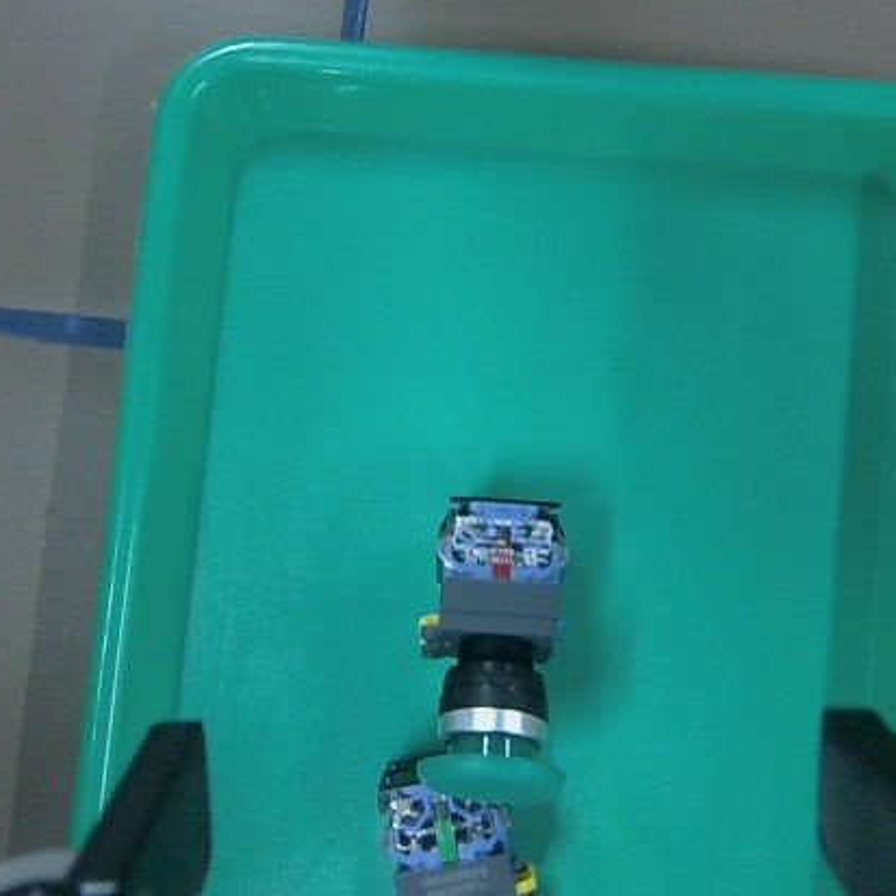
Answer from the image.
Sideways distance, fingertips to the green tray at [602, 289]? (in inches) Right: 1.6 in
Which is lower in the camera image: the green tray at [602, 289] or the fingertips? The fingertips
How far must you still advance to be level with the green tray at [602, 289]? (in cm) About 16.7 cm
